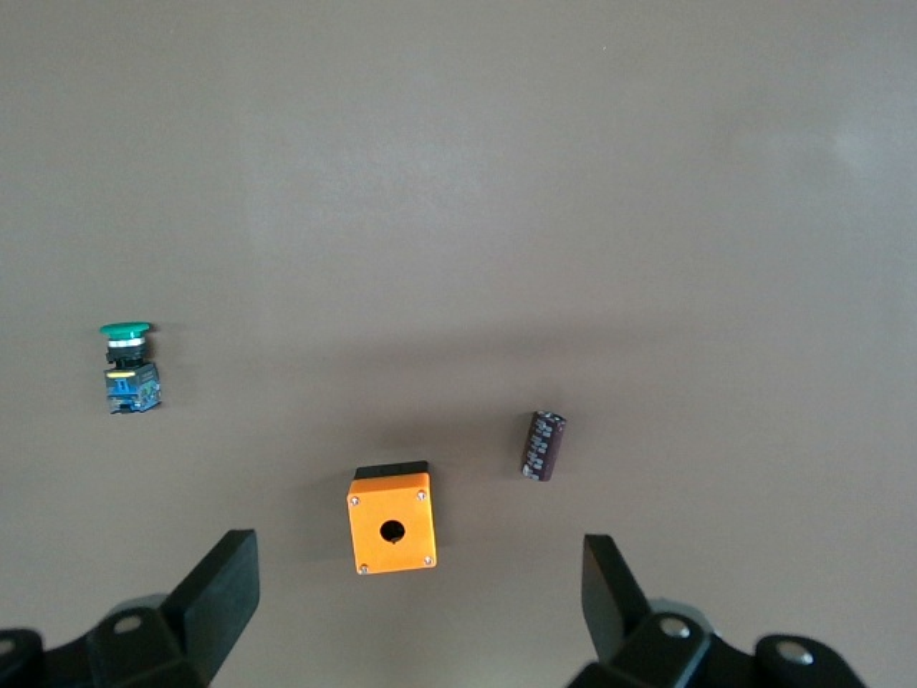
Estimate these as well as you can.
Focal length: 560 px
distance from fingertips to the green-capped button at (116, 330) (cm) ... 43.0
jaw tip to the small black cylinder at (546, 430) distance (cm) ... 37.3
